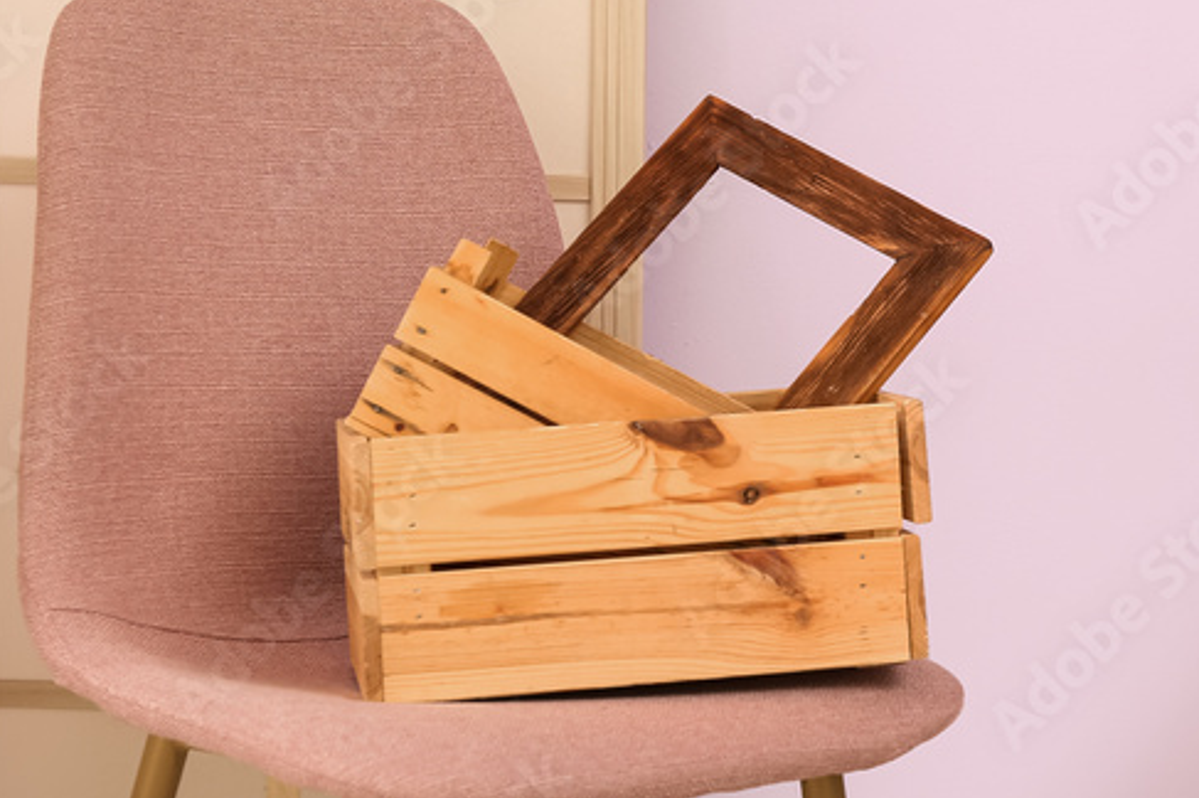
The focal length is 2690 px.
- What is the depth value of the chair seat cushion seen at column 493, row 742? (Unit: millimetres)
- That's 1258 millimetres.
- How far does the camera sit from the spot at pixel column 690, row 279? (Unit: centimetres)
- About 178.5 centimetres from the camera.
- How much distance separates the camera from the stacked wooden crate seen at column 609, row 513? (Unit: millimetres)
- Its depth is about 1342 millimetres.
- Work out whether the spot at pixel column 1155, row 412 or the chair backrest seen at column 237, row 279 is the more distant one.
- It would be the spot at pixel column 1155, row 412.
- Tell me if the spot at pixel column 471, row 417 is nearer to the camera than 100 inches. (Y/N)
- Y
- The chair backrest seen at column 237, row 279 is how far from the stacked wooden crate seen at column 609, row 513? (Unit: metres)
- ~0.295 metres
